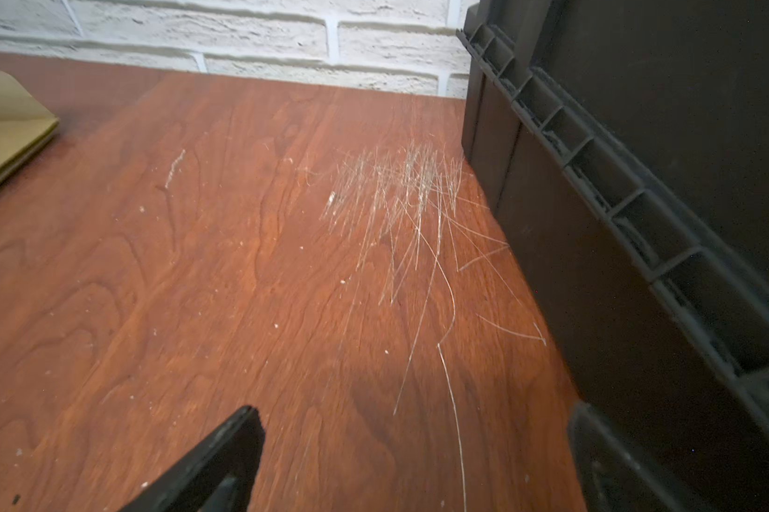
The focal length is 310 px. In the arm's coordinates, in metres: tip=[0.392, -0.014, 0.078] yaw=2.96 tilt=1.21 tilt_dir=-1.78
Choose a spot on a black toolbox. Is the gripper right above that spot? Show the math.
Black toolbox: pixel (671, 139)
Where the gripper would land: (409, 467)
Gap right in the picture ≈ 0.077 m
Gap up in the picture ≈ 0.064 m
Picture right, in the arm's axes = (cos(yaw), sin(yaw)) = (cos(2.96), sin(2.96)) = (-0.984, 0.181)
Picture up, in the arm's axes = (-sin(yaw), cos(yaw)) = (-0.181, -0.984)
Move = gap right × picture right + gap up × picture up = 0.077 × (-0.984, 0.181) + 0.064 × (-0.181, -0.984) = (-0.087, -0.049) m
Target = tip + move = (0.392, -0.014) + (-0.087, -0.049) = (0.305, -0.063) m
Length of the move = √((-0.087)² + (-0.049)²) = 0.100 m
Lined up (within 0.02 m)? 0.100 ≥ 0.02, so no
